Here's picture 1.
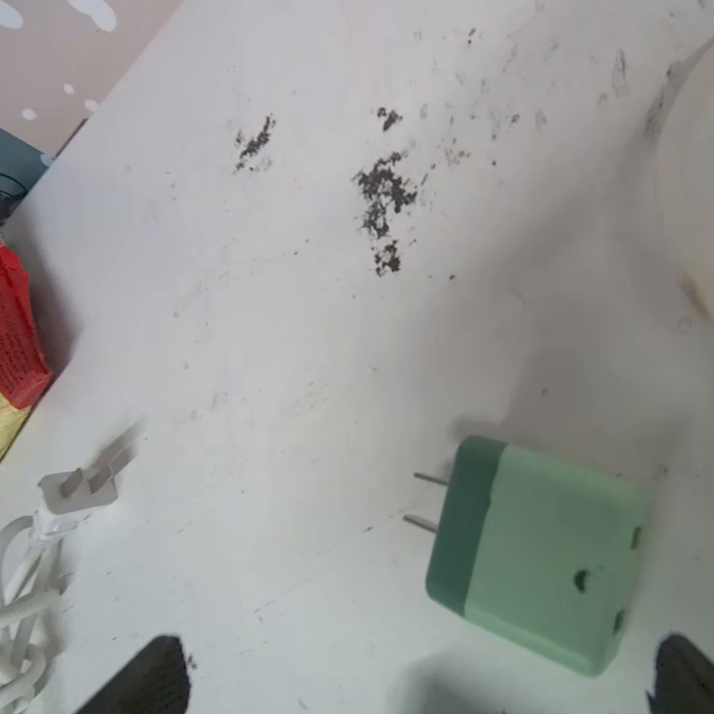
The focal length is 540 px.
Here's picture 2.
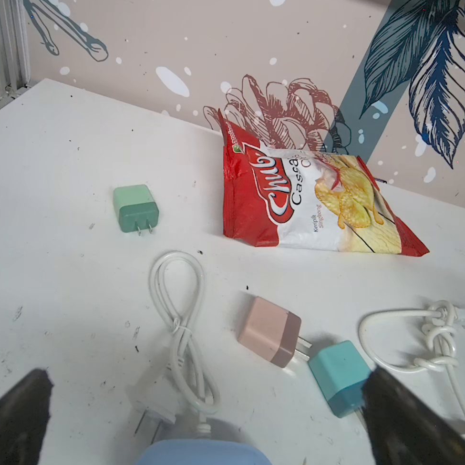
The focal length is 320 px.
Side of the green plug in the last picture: left.
